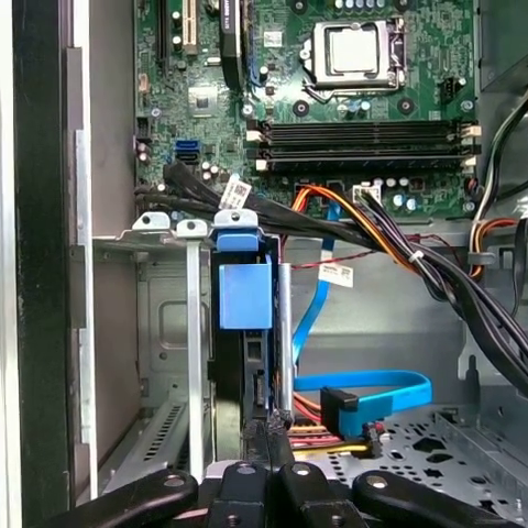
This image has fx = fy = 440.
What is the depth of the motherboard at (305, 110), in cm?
31.4
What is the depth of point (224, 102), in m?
0.313
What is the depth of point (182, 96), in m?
0.314
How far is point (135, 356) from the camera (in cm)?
31.5
